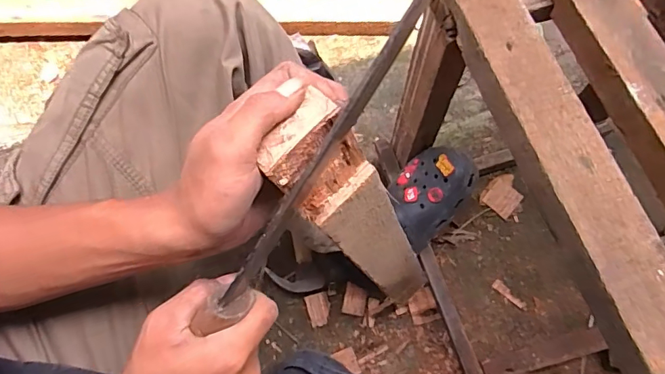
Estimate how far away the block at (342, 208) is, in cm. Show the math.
Edge pixels: (292, 114), (403, 303)
True size ~ 20.6 cm
Size in pixels = sqrt((403 - 292)**2 + (303 - 114)**2) = 219 px
Focal length ~ 460 px
Depth = focal length * true size / size in pixels = 460 * 20.6 / 219 = 43.3 cm
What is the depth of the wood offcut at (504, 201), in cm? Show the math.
Edge pixels: (488, 189), (520, 212)
True size ~ 7.0 cm
Size in pixels = sqrt((520 - 488)**2 + (212 - 189)**2) = 39 px
Depth = focal length * true size / size in pixels = 460 * 7.0 / 39 = 82.6 cm
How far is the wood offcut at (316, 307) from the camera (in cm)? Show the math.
Edge pixels: (314, 293), (323, 325)
True size ~ 5.4 cm
Size in pixels = sqrt((323 - 314)**2 + (325 - 293)**2) = 33 px
Depth = focal length * true size / size in pixels = 460 * 5.4 / 33 = 75.3 cm
